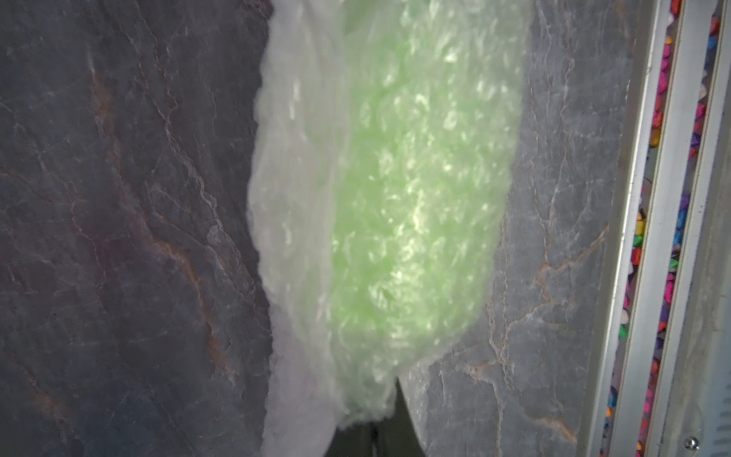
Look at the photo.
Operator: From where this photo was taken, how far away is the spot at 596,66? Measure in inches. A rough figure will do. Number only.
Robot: 6
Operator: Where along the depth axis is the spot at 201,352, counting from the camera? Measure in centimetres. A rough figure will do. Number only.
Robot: 15
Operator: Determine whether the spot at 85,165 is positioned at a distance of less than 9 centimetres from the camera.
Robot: nope
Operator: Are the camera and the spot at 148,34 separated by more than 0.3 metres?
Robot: nope
